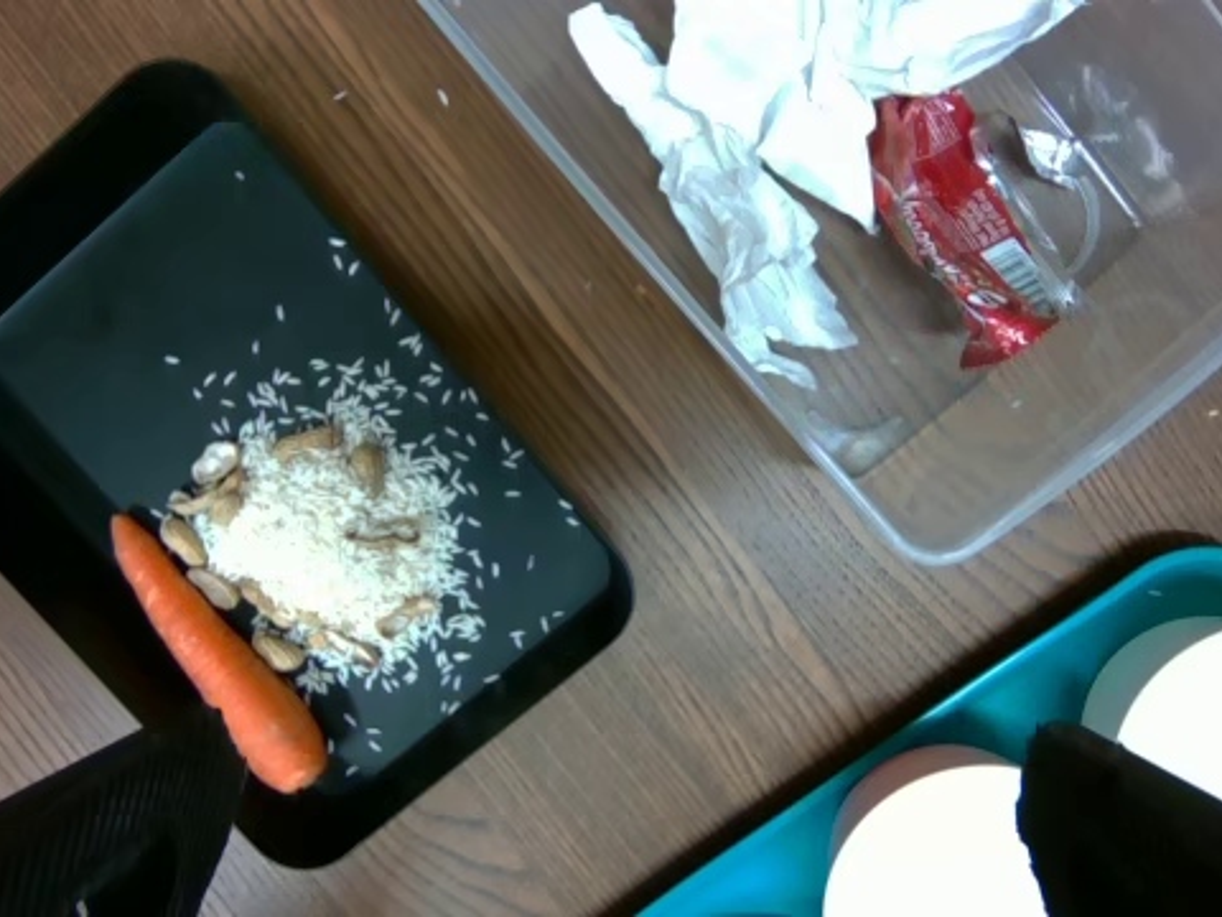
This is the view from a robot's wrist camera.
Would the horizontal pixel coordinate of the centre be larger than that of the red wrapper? No
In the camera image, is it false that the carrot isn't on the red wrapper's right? No
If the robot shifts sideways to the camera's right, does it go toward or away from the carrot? Away from
